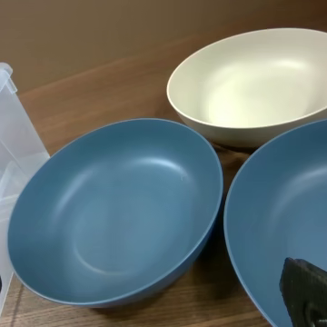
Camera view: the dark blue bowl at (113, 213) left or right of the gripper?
Left

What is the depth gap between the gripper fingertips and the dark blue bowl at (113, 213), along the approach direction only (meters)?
0.183 m

